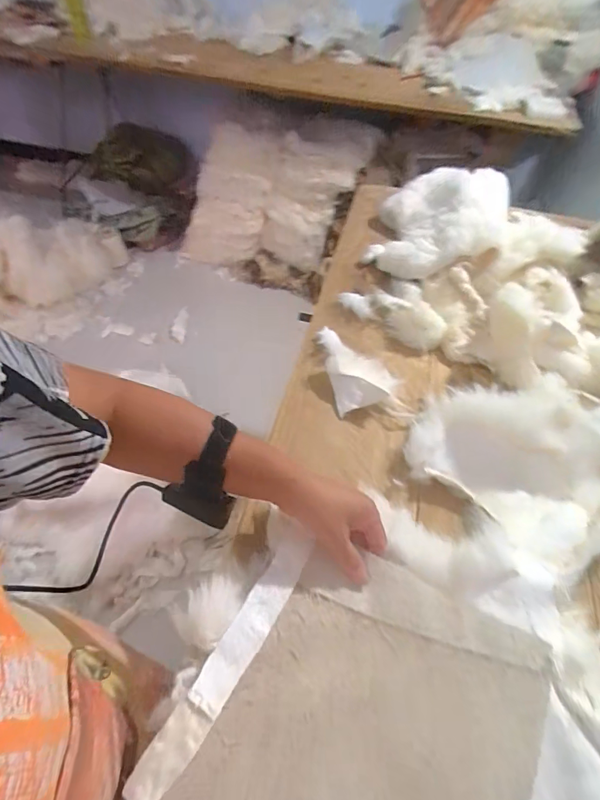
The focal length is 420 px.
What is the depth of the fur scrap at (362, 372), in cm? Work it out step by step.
Opposite edges: (324, 327), (348, 414)
True size ≈ 12.9 cm
Size in the image = √((348 - 324)² + (414 - 327)²) = 90 px
Distance from the camera = focal length · true size / size in the image = 420 · 12.9 / 90 = 60.2 cm
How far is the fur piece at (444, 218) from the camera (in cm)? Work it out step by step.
Opposite edges: (361, 260), (509, 194)
True size ≈ 29.5 cm
Size in the image = √((509 - 361)² + (260 - 194)²) = 162 px
Distance from the camera = focal length · true size / size in the image = 420 · 29.5 / 162 = 76.5 cm
